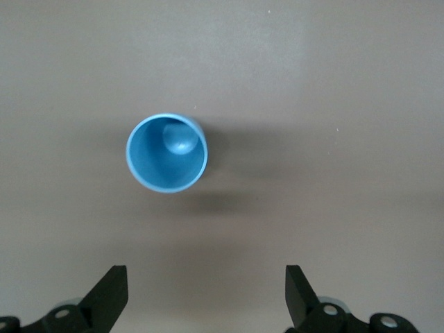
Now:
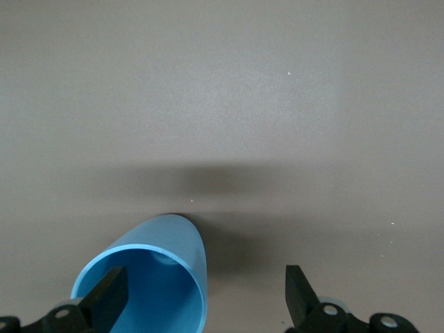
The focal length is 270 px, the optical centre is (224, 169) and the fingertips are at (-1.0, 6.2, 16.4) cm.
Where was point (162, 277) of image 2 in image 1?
[174, 161]
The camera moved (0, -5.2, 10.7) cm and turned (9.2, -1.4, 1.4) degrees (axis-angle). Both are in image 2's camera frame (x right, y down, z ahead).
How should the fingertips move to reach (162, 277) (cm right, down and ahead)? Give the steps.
In image 1: (174, 161)
Lens distortion: small
Corrected for the turn = (174, 161) rotated by (-9.2, 1.4, -1.4) degrees = (181, 206)
Disparity in y = 206 - 277 = -71 px
Pixels from centre = 206 - 169 = 37 px
Depth = (focal length × move down - pixels from centre × move ahead) / disparity = (270 × (-5.2) - 37 × 10.7) / (-71) = (-1404 - 395.9) / (-71) = -1799.9 / (-71) = 25.4 cm
Right of the camera = (x - centre x) × depth / focal length = (162 - 224) × 25.4 / 270 = -5.8 cm
Down from the camera = (y - centre y) × depth / focal length = (277 - 169) × 25.4 / 270 = 10.2 cm
From the fingertips = (right, down, depth) - fingertips = (-5.8, 10.2, 25.4) - (-1.0, 6.2, 16.4) = (-4.8, 4.0, 9.0) cm
Between the fingers? no
